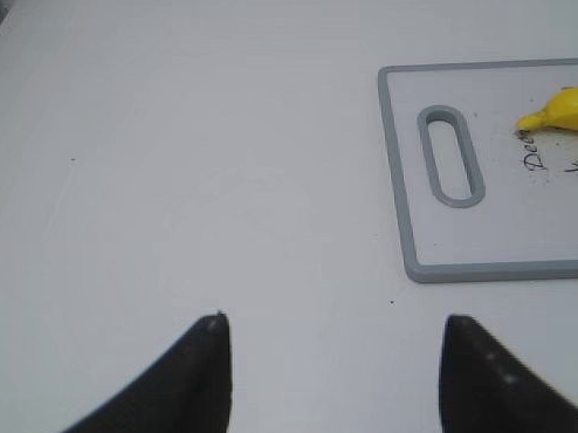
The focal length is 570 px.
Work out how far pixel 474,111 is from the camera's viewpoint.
0.478 m.
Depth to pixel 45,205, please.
0.450 m.
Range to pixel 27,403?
0.354 m.
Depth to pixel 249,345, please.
0.366 m.
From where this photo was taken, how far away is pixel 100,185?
0.458 m.
